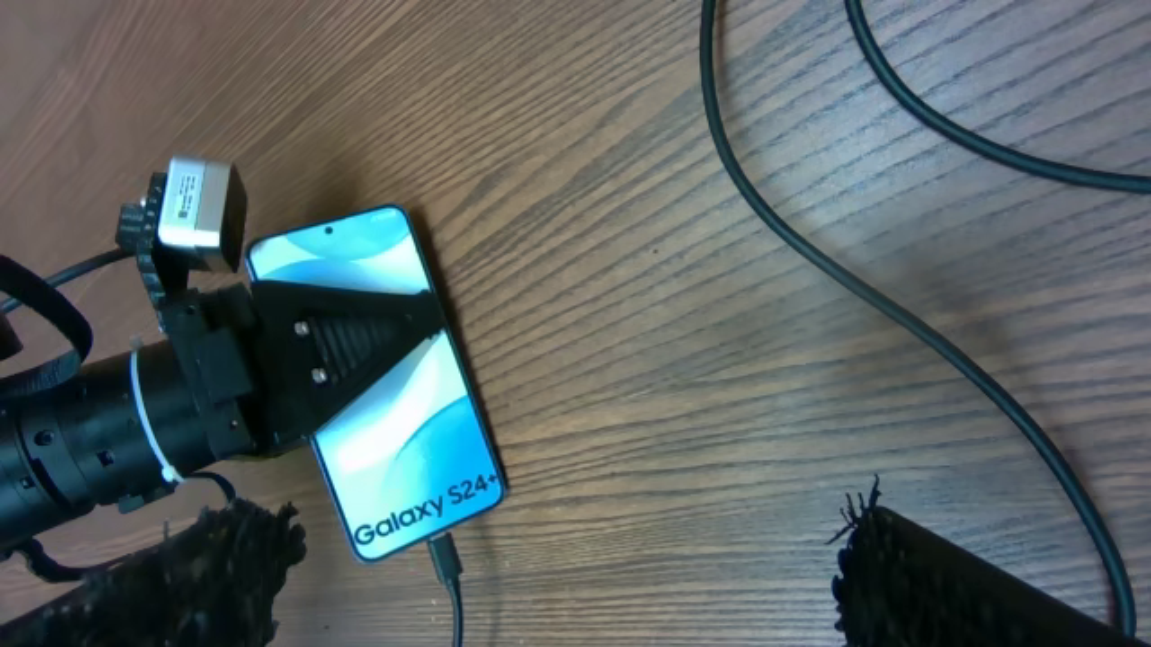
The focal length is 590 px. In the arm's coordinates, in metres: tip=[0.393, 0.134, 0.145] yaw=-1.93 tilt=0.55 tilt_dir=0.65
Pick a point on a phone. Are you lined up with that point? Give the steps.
Phone: pixel (405, 450)
Spot straight below the gripper: (752, 359)
Offset right in the image ≈ -0.152 m
Offset up in the image ≈ -0.054 m
Image right, in the arm's axes = (cos(yaw), sin(yaw)) = (cos(-1.93), sin(-1.93)) = (-0.352, -0.936)
Image up, in the arm's axes = (-sin(yaw), cos(yaw)) = (0.936, -0.352)
Move = offset right × image right + offset up × image up = -0.152 × (-0.352, -0.936) + (-0.054) × (0.936, -0.352) = (0.003, 0.161) m
Target = tip + move = (0.393, 0.134) + (0.003, 0.161) = (0.396, 0.295) m
Distance to move = √(0.003² + 0.161²) = 0.161 m
Lined up (within 0.02 m)? 0.161 ≥ 0.02, so no
